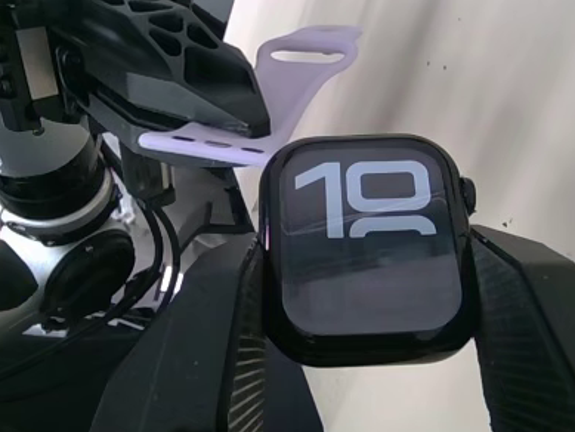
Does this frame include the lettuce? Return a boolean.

false

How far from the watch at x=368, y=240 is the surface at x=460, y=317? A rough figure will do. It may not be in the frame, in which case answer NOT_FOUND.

2 cm

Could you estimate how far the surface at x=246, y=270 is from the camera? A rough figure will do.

9 cm

